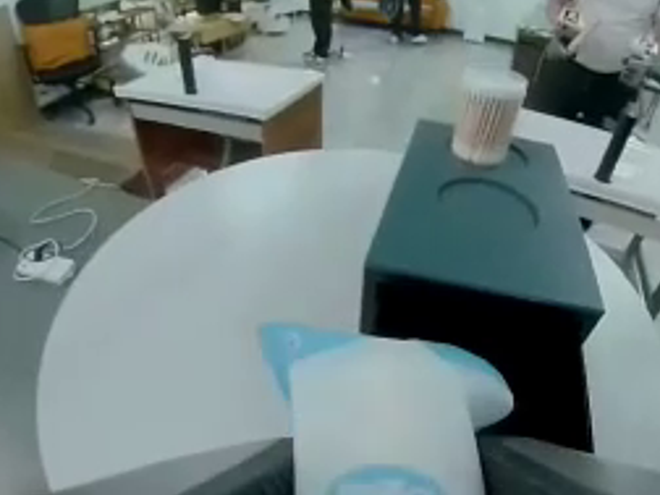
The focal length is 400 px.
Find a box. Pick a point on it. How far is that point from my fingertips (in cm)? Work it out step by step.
Where the fingertips would meet: pixel (413, 431), depth ≈ 11.0 cm
Box: pixel (477, 260), depth ≈ 25.8 cm
Ahead = object depth - fingertip depth = 25.8 - 11.0 = 14.8 cm
Right of the fingertips ≈ 5.2 cm
Down from the fingertips ≈ -4.5 cm
Distance = sqrt(ahead^2 + right^2 + down^2) = sqrt(14.8^2 + 5.2^2 + (-4.5)^2) = 16.3 cm
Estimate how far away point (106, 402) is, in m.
0.227
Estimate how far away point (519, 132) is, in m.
1.132
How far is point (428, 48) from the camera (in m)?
5.002
